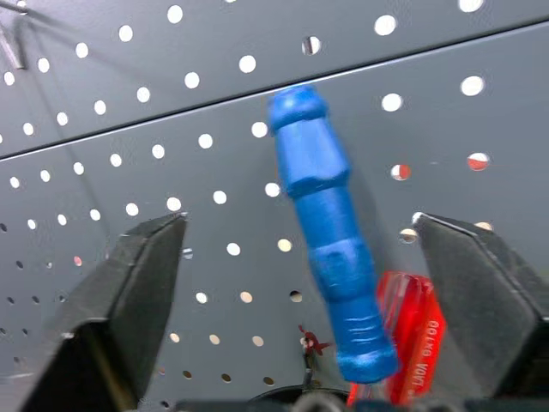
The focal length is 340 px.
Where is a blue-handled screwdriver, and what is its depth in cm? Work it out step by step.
Position in the image: (330, 232)
Edges: (289, 89), (379, 380)
Apparent size = √((379 - 289)² + (380 - 89)²) = 305 px
Real size ≈ 10.1 cm
Depth = focal length × real size / apparent size = 340 × 10.1 / 305 = 11.3 cm
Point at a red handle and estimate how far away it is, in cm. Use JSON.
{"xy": [407, 336], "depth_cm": 12.1}
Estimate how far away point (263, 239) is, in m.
0.16
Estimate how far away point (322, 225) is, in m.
0.11
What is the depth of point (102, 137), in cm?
17.8
